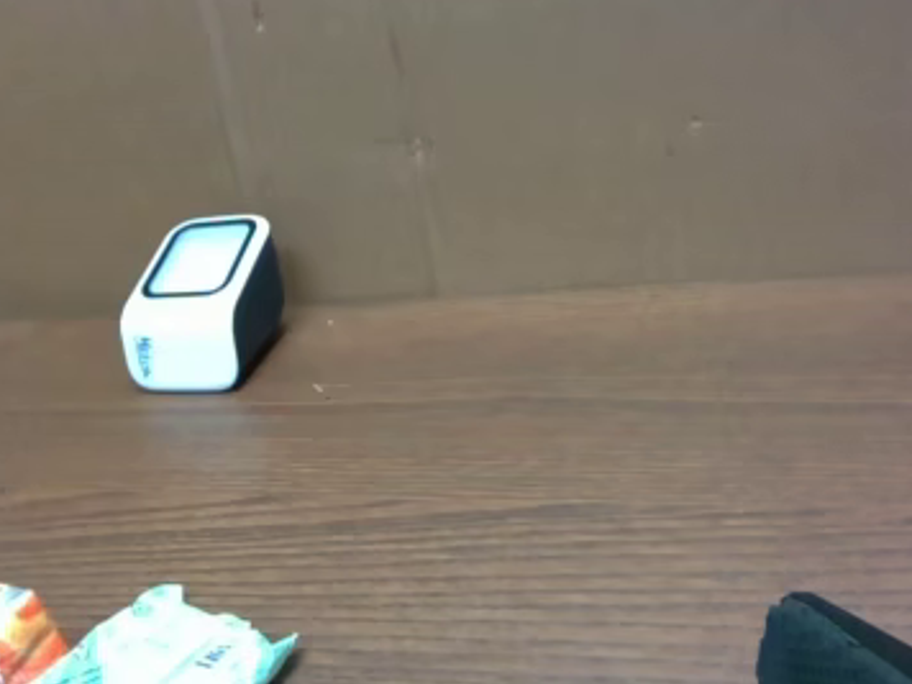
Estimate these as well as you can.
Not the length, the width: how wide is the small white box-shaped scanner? 113 mm
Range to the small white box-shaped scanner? 562 mm
